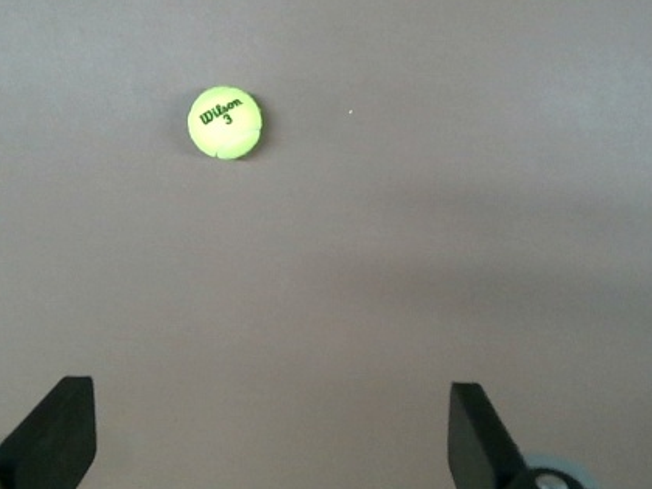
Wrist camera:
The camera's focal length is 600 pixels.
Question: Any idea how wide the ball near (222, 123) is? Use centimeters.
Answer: 7.0 centimeters.

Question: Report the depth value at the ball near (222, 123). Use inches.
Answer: 21.5 inches.

